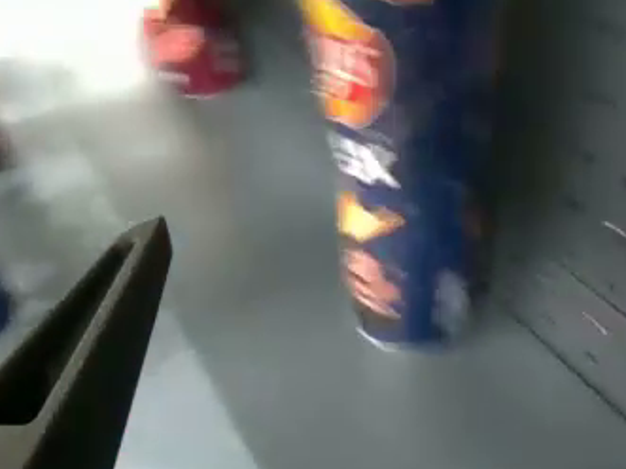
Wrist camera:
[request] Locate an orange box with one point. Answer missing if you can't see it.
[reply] missing
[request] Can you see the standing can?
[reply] yes
